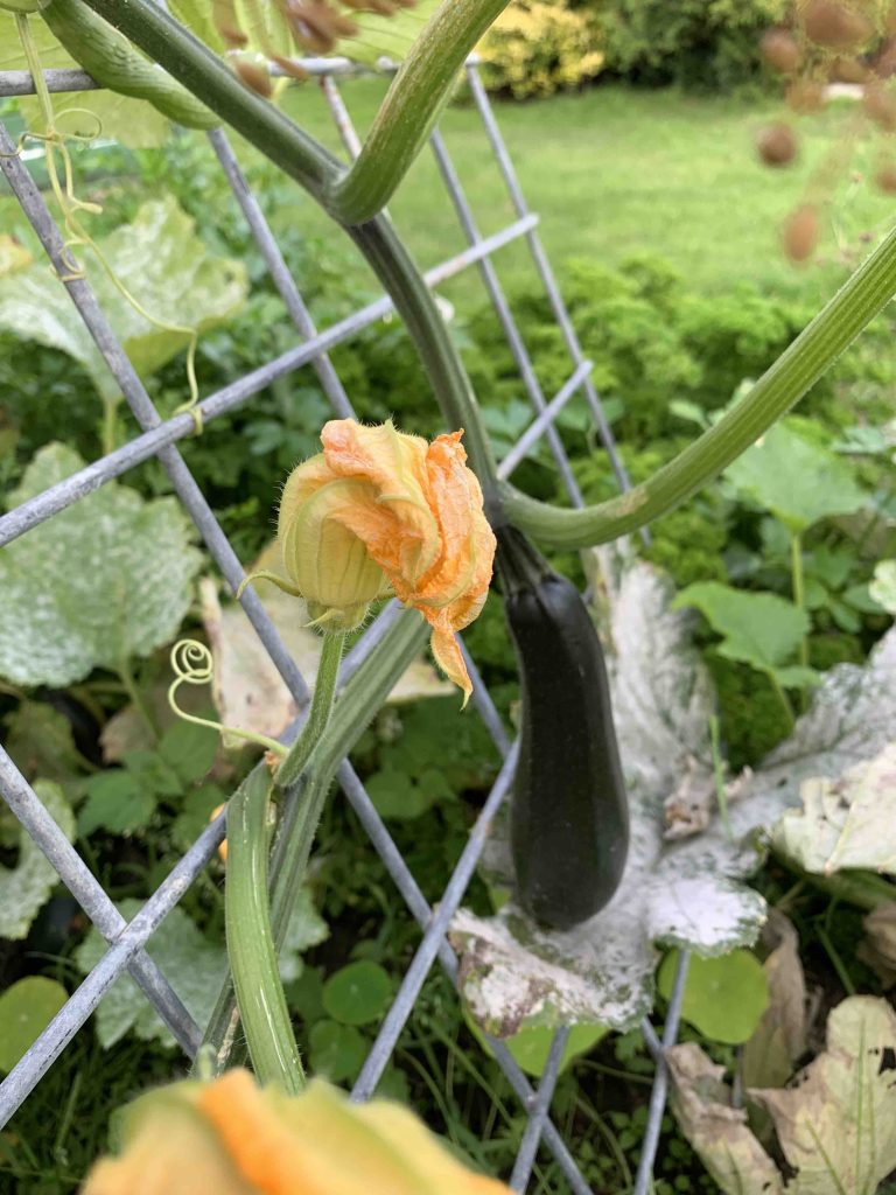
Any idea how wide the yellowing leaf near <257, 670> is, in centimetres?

12.1

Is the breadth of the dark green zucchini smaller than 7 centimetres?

Yes.

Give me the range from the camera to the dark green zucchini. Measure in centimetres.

69.9

